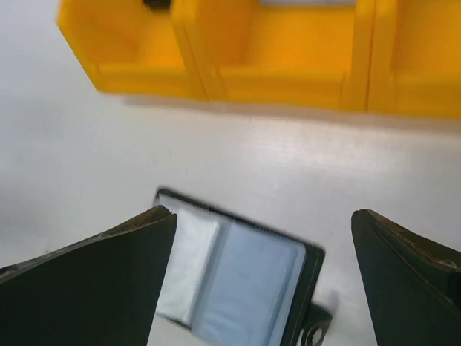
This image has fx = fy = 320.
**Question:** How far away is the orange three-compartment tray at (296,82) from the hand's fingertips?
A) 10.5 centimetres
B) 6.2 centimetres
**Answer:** A)

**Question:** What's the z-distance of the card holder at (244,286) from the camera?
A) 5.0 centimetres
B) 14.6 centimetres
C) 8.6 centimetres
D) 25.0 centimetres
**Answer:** D)

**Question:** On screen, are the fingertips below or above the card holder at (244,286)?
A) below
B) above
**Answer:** B)

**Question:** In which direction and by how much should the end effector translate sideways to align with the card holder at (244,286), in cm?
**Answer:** Left 1.6 centimetres.

